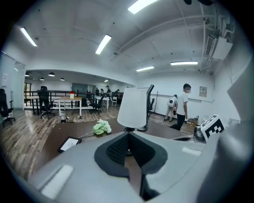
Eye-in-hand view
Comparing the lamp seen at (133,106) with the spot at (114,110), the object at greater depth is the spot at (114,110).
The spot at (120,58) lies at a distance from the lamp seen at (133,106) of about 3.951 m.
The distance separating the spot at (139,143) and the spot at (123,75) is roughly 4.863 m.
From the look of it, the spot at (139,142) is 0.078 m from the camera.
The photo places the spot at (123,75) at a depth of 4.416 m.
